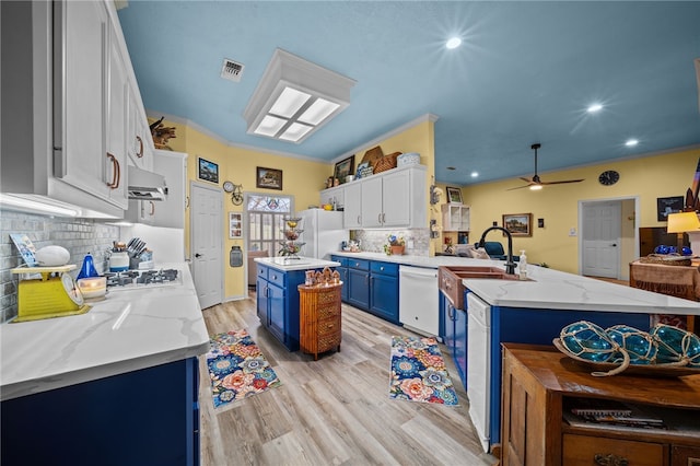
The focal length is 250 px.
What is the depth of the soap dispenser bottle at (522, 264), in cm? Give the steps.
Opposite edges: (522, 250), (522, 279)
True size ≈ 23.5 cm
Size in the image = 279 − 250 = 29 px
Depth = focal length × true size / size in the image = 250 × 23.5 / 29 = 202.6 cm
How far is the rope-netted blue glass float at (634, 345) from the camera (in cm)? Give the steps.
Opposite edges: (617, 324), (650, 363)
True size ≈ 20.0 cm
Size in the image = √((650 − 617)² + (363 − 324)²) = 51 px
Depth = focal length × true size / size in the image = 250 × 20.0 / 51 = 98.0 cm
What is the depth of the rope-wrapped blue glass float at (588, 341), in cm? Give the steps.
Opposite edges: (560, 330), (617, 357)
True size ≈ 25.5 cm
Size in the image = √((617 − 560)² + (357 − 330)²) = 63 px
Depth = focal length × true size / size in the image = 250 × 25.5 / 63 = 101.2 cm
